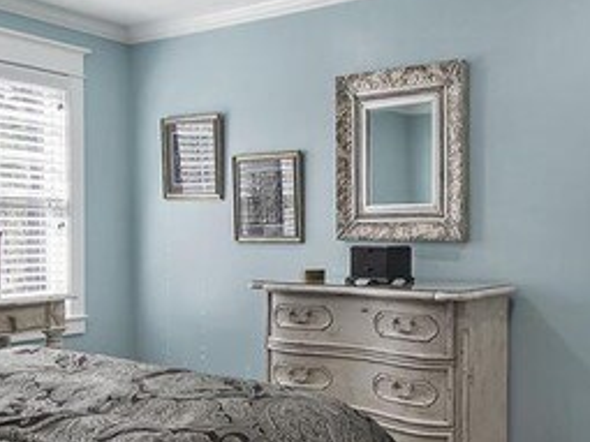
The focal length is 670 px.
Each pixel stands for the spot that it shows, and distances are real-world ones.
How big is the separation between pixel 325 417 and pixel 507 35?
2.07 m

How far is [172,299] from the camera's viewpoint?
4.57 m

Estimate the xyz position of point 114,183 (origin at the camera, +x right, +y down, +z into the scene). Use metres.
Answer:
(-1.11, -0.24, 4.76)

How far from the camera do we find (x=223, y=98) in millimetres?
4286

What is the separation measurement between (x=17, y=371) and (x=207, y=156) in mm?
2365

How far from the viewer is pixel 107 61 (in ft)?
15.5

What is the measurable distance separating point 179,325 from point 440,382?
225 cm

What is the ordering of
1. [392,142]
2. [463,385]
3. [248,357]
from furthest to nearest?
[248,357], [392,142], [463,385]

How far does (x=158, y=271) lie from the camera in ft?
15.3

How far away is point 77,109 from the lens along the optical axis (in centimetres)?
455

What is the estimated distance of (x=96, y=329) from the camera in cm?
460

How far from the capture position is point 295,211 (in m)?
3.88

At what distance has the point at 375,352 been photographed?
2.88m

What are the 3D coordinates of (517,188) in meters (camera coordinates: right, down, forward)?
(1.02, -0.15, 2.95)

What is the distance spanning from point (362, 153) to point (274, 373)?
47.2 inches

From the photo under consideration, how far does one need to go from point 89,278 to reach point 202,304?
741 mm

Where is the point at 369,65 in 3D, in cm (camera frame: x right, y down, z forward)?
(41, -81, 354)

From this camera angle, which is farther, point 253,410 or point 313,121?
point 313,121

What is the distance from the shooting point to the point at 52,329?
156 inches

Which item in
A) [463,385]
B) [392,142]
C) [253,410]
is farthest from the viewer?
[392,142]

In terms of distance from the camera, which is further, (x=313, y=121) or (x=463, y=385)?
(x=313, y=121)

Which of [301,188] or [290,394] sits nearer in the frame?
[290,394]

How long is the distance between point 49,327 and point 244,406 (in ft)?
8.32
